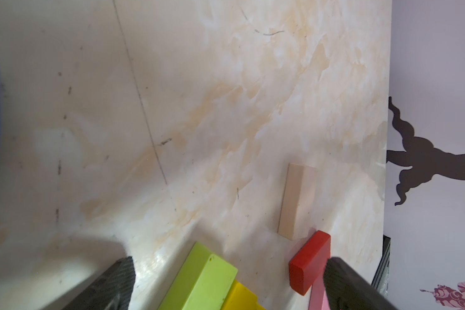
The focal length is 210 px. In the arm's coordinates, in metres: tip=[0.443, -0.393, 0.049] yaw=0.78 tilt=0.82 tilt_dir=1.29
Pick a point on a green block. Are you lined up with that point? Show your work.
Green block: at (196, 301)
Spot straight below the gripper: (192, 247)
Gap right in the image ≈ -0.003 m
Gap up in the image ≈ -0.023 m
Image right, in the arm's axes = (cos(yaw), sin(yaw)) = (cos(0.78), sin(0.78)) = (0.711, 0.703)
Image up, in the arm's axes = (-sin(yaw), cos(yaw)) = (-0.703, 0.711)
Move = gap right · image right + gap up · image up = -0.003 · (0.711, 0.703) + (-0.023) · (-0.703, 0.711) = (0.014, -0.018) m
Target = tip + move = (0.443, -0.393) + (0.014, -0.018) = (0.457, -0.411) m
Distance to move = √(0.014² + (-0.018)²) = 0.023 m
Lined up (within 0.02 m)? 0.023 ≥ 0.02, so no
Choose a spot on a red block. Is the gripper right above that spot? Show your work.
Red block: at (310, 266)
Spot straight below the gripper: (192, 247)
Gap right in the image ≈ 0.124 m
Gap up in the image ≈ -0.061 m
Image right, in the arm's axes = (cos(yaw), sin(yaw)) = (cos(0.78), sin(0.78)) = (0.711, 0.703)
Image up, in the arm's axes = (-sin(yaw), cos(yaw)) = (-0.703, 0.711)
Move = gap right · image right + gap up · image up = 0.124 · (0.711, 0.703) + (-0.061) · (-0.703, 0.711) = (0.131, 0.044) m
Target = tip + move = (0.443, -0.393) + (0.131, 0.044) = (0.574, -0.349) m
Distance to move = √(0.131² + 0.044²) = 0.138 m
Lined up (within 0.02 m)? 0.138 ≥ 0.02, so no
